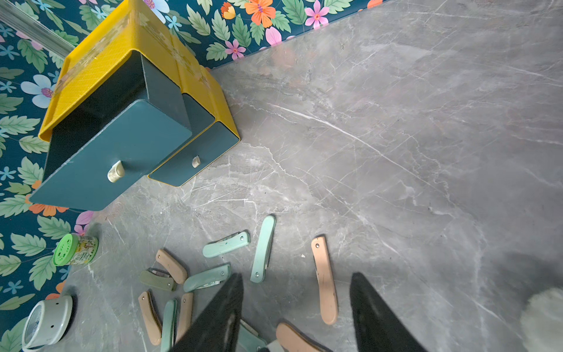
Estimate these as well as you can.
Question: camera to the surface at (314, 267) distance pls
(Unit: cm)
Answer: 28.8 centimetres

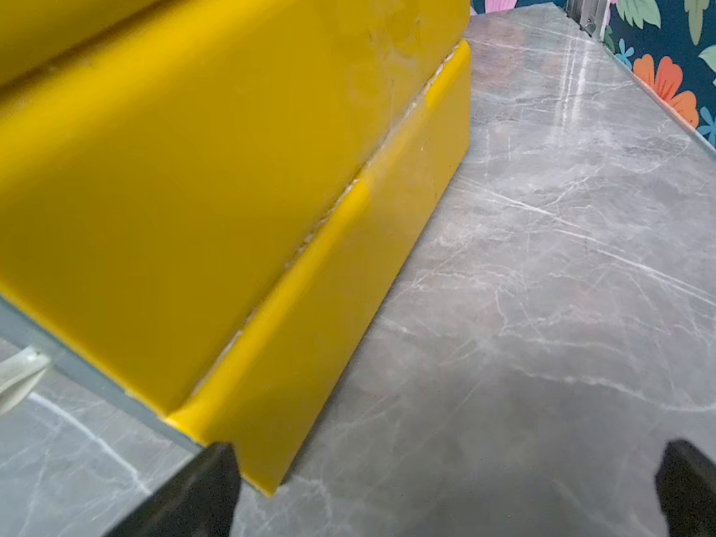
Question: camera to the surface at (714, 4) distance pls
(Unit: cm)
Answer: 27.0 centimetres

